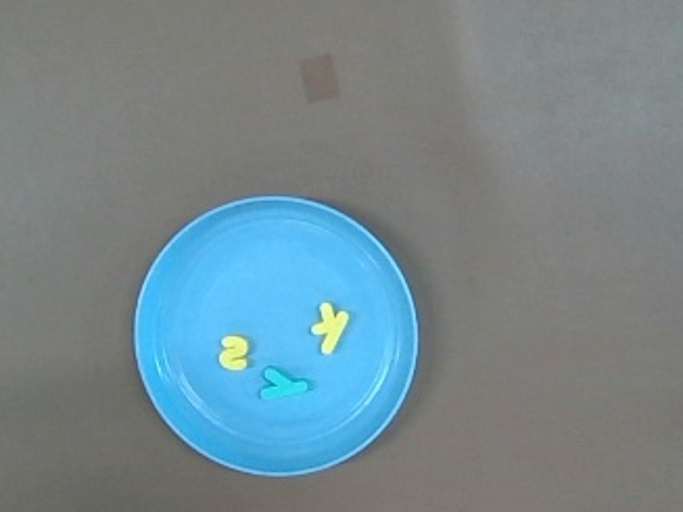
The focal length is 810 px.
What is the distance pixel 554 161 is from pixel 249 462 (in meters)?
0.304

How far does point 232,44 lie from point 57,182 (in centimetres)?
15.8

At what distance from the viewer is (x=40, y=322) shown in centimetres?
59.2

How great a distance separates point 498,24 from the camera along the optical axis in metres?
0.566

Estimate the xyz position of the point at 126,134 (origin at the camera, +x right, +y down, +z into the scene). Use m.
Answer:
(-0.150, -0.084, 0.580)

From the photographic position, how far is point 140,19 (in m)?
0.575

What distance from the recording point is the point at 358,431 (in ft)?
1.869

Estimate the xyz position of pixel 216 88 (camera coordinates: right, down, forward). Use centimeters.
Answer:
(-8.6, -11.5, 57.6)

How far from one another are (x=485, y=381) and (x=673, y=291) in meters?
0.149

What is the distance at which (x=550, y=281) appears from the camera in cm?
57.7

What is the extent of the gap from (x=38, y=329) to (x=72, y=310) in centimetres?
2.9

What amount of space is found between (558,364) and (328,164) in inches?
8.63

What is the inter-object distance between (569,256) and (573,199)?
4.0cm

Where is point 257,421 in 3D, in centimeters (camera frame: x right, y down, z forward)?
(-6.0, 12.0, 58.2)

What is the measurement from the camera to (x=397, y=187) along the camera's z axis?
0.576m

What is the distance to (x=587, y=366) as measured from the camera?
1.901 ft

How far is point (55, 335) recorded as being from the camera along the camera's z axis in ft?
1.942

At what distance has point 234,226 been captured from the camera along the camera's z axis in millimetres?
571
